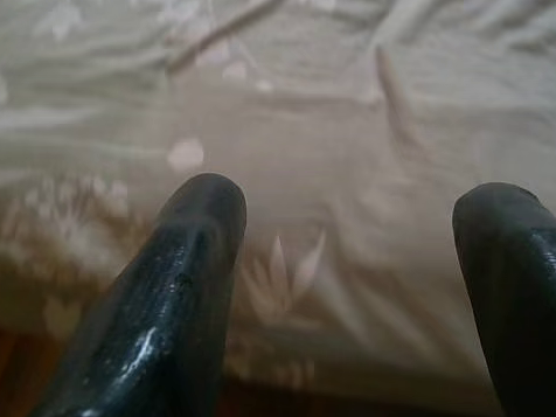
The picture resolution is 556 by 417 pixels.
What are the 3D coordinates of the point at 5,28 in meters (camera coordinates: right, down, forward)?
(-0.179, -0.119, 0.313)

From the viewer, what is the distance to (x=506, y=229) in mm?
76

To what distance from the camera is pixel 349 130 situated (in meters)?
0.293

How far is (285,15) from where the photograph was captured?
0.318 meters

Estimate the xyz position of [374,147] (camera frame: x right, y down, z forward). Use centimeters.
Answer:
(6.0, -3.8, 28.9)

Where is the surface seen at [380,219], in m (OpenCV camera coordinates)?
(0.061, 0.006, 0.278)

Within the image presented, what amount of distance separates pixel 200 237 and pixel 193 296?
1.1 cm

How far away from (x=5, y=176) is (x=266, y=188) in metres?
0.155

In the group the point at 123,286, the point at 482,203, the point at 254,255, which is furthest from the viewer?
the point at 254,255

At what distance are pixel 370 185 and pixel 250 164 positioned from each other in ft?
0.244

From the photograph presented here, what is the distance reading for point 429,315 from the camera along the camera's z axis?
27.5 centimetres

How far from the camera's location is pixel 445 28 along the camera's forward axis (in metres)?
0.314

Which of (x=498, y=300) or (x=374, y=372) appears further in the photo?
(x=374, y=372)

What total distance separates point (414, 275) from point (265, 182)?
0.340ft

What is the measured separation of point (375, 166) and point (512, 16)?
6.24 inches

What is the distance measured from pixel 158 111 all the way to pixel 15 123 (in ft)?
0.280

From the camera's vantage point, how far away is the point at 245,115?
29.6 centimetres

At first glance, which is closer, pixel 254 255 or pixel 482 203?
pixel 482 203

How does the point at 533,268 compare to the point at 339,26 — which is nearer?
the point at 533,268

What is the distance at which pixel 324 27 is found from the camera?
1.035 feet

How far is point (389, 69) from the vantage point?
1.002 ft

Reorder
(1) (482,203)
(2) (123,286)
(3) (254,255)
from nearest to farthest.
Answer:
(2) (123,286)
(1) (482,203)
(3) (254,255)

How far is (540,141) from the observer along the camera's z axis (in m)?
0.288
